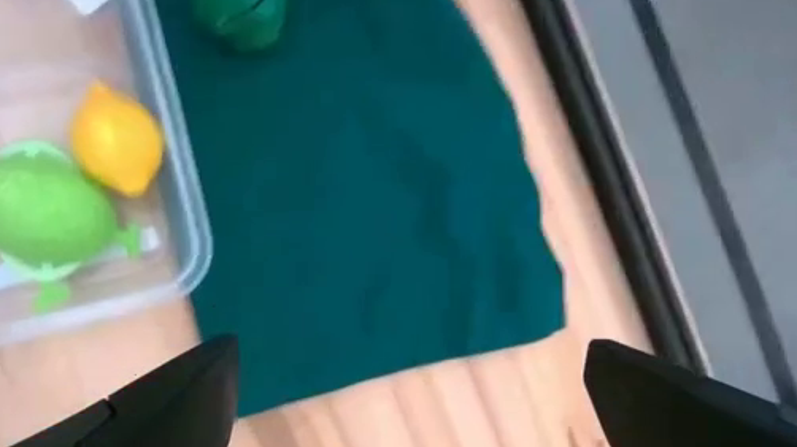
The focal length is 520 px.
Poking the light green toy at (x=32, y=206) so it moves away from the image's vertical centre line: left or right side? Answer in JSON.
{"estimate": "right"}
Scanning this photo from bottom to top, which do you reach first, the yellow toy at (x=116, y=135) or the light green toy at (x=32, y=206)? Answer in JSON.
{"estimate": "the light green toy"}
